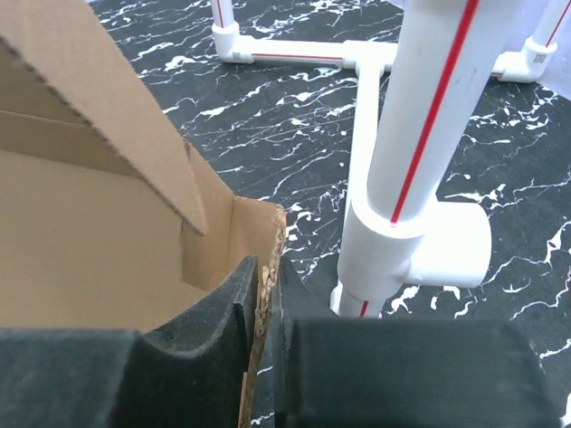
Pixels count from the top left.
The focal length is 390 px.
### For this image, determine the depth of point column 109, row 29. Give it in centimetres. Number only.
59.4

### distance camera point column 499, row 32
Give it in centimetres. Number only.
8.6

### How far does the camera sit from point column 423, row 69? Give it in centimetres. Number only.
9.6

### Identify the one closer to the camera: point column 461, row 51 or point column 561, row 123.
point column 461, row 51

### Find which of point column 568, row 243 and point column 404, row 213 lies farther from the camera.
point column 568, row 243

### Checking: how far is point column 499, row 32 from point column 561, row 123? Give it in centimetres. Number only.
44.7

